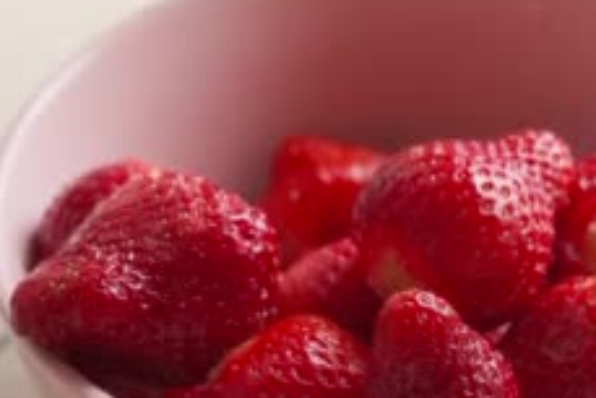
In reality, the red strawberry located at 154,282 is 1.4 in wide.
